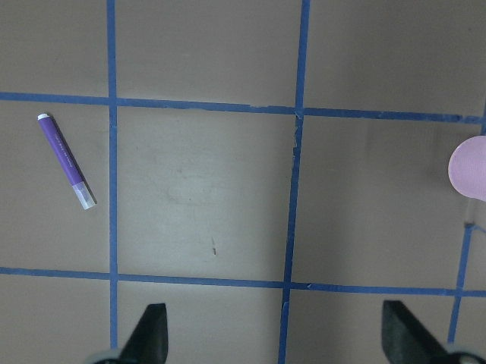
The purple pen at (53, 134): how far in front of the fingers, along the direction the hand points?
11.9 inches
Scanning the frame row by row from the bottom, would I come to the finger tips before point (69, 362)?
no
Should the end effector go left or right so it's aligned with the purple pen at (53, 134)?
left
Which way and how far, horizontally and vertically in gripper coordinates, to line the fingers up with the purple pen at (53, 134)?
left by 10.3 inches / up by 3.4 inches
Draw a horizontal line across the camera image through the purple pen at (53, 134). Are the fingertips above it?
no
